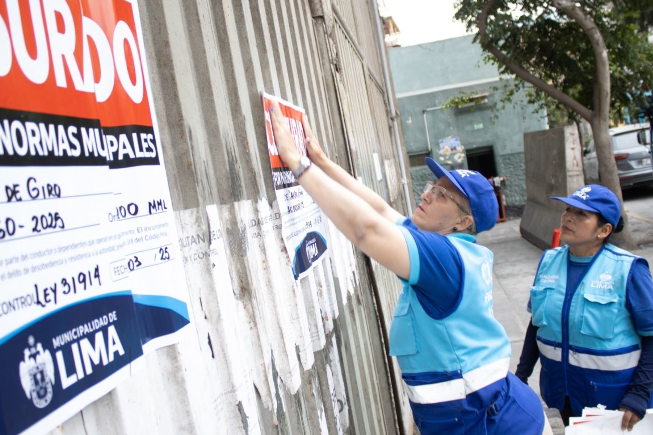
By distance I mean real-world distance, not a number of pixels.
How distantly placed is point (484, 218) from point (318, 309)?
2.54 ft

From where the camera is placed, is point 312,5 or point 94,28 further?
point 312,5

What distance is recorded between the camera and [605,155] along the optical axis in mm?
10893

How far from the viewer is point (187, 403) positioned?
4.36ft

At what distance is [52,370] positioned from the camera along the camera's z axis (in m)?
0.93

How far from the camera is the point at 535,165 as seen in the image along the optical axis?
1406cm

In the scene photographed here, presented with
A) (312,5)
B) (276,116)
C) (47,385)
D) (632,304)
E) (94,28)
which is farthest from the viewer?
(312,5)

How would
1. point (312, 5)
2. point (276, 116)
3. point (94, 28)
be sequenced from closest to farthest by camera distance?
point (94, 28)
point (276, 116)
point (312, 5)

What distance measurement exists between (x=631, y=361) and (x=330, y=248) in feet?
5.09

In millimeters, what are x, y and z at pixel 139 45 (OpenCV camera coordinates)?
(-415, -380, 1354)

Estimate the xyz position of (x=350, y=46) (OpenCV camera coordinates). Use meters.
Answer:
(0.22, -1.63, 5.85)

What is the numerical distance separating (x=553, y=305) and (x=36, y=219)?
283cm

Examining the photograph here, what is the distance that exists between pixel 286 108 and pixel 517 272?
922 cm

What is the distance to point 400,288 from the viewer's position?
6419 millimetres

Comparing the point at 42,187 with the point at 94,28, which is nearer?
the point at 42,187

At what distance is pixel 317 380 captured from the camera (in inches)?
93.7

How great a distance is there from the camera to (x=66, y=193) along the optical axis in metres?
1.00

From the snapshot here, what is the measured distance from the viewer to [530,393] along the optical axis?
2589 millimetres

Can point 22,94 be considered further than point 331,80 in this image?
No

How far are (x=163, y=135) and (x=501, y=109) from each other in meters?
16.4

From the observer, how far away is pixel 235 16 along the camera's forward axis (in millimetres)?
2076

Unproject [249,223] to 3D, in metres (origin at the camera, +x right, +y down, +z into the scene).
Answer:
(-0.24, 0.02, 1.89)

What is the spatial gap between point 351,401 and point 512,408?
780 mm
